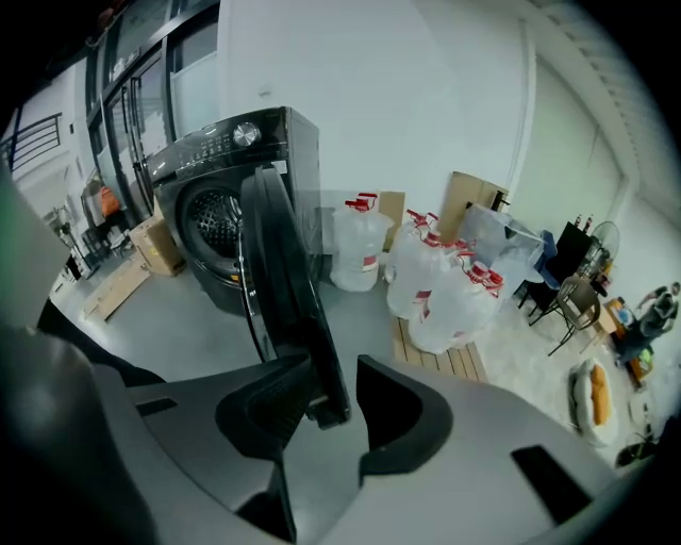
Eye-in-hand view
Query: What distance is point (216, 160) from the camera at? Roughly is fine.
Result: Around 12 in.
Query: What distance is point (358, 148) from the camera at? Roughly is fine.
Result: Around 34 in.
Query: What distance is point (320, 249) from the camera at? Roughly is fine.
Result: Around 38 in.
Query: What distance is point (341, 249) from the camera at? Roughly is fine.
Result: Around 33 in.
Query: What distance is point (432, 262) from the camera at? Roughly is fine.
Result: Around 25 in.
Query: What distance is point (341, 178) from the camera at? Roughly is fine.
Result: Around 39 in.
